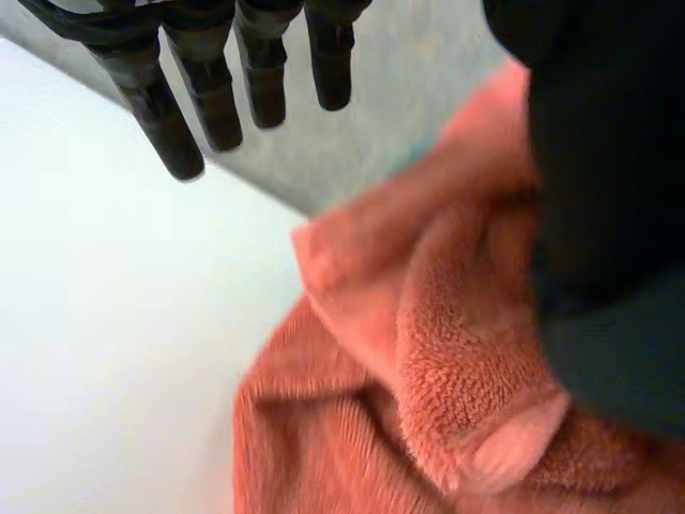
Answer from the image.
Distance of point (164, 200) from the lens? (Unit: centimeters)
46.4 cm
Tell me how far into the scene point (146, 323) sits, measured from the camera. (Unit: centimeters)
40.3 cm
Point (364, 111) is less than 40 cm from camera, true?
no
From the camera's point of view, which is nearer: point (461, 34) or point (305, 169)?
point (461, 34)
